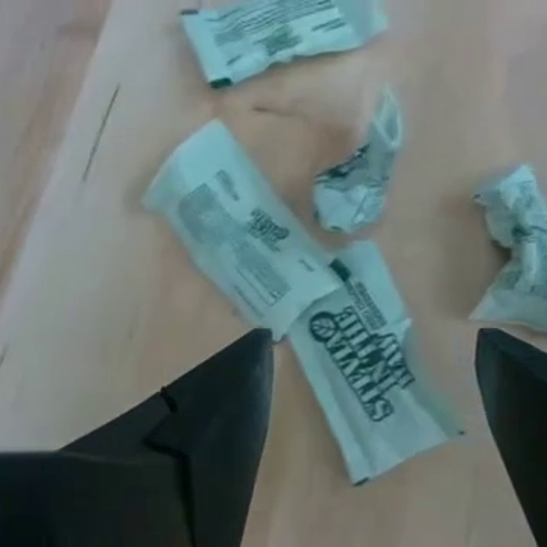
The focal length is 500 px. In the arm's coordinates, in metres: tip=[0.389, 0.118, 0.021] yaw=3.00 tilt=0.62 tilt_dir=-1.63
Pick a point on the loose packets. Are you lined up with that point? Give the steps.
Loose packets: at (365, 357)
Spot straight below the gripper: (385, 364)
Offset right in the image ≈ -0.005 m
Offset up in the image ≈ 0.001 m
Image right, in the arm's axes = (cos(yaw), sin(yaw)) = (cos(3.00), sin(3.00)) = (-0.990, 0.141)
Image up, in the arm's axes = (-sin(yaw), cos(yaw)) = (-0.141, -0.990)
Move = offset right · image right + offset up · image up = -0.005 · (-0.990, 0.141) + 0.001 · (-0.141, -0.990) = (0.005, -0.002) m
Target = tip + move = (0.389, 0.118) + (0.005, -0.002) = (0.394, 0.116) m
Length of the move = √(0.005² + (-0.002)²) = 0.005 m
Lined up (within 0.02 m)? 0.005 < 0.02, so yes
